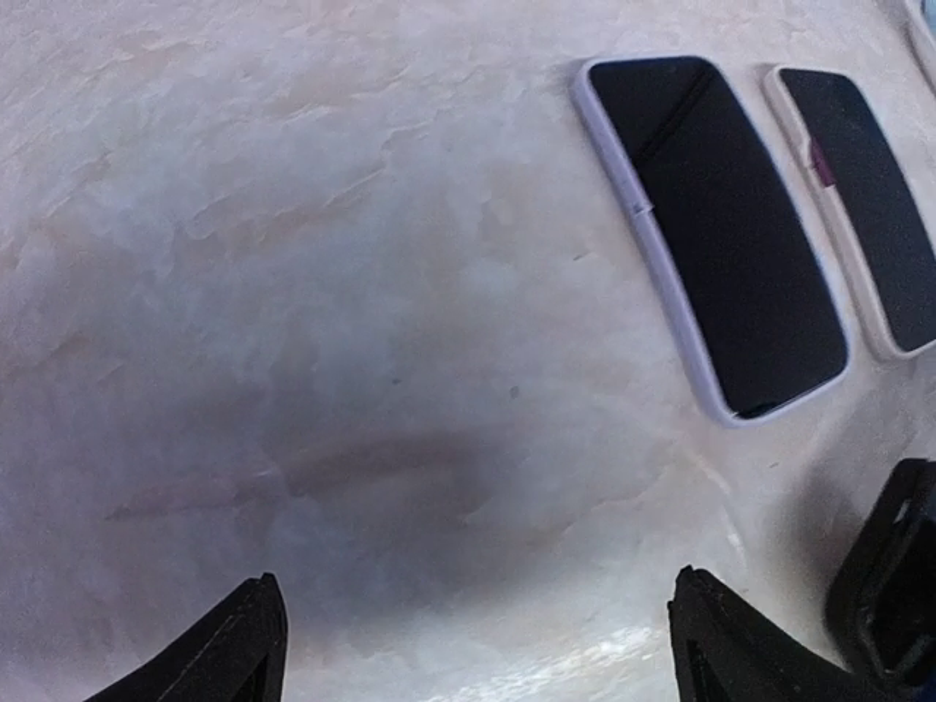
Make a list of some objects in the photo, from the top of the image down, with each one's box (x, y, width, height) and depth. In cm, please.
black smartphone: [573, 57, 277, 369]; 16.6 cm
black smartphone: [765, 67, 171, 291]; 17.8 cm

